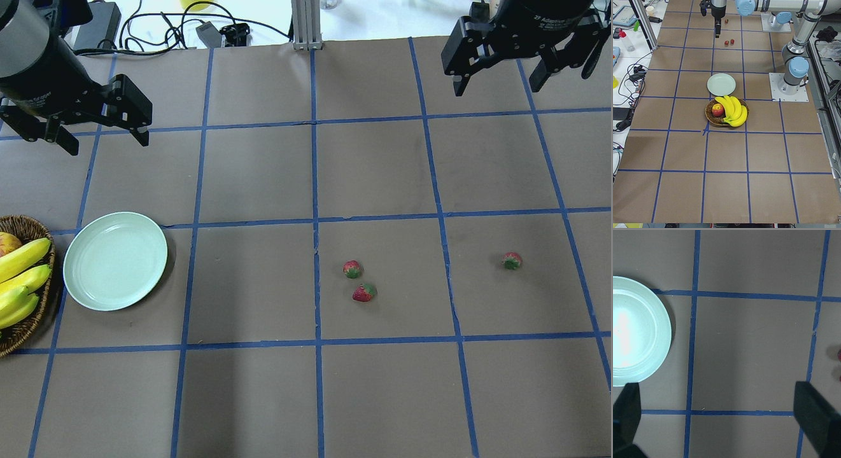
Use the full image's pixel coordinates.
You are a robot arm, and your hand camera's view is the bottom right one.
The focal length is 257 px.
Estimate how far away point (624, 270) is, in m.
0.454
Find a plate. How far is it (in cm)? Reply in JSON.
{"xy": [614, 331], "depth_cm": 46.7}
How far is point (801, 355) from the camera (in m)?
0.505
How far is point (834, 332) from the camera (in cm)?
50.2
